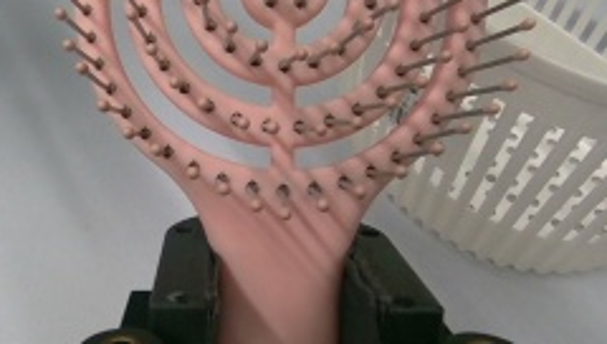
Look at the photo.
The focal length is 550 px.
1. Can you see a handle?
yep
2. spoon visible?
nope
